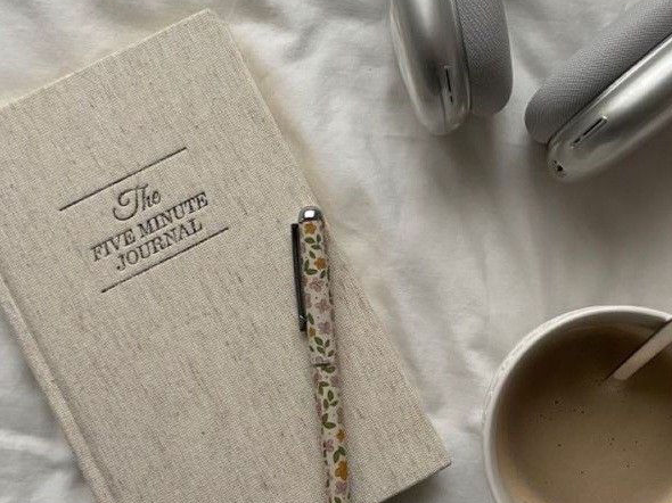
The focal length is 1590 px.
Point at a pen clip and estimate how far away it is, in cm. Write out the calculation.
Position in the image: (298, 277)
Opposite edges: (293, 223), (303, 330)
Span in the image = √((303 - 293)² + (330 - 223)²) = 107 px
True span ≈ 4.0 cm
Distance = focal length × true span / span in the image = 1590 × 4.0 / 107 = 59.4 cm
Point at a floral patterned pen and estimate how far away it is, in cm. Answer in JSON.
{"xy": [325, 361], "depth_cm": 58.9}
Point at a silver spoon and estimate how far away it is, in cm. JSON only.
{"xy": [668, 335], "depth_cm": 54.5}
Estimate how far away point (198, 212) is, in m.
0.595
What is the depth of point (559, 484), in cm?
57.2
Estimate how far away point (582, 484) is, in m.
0.572
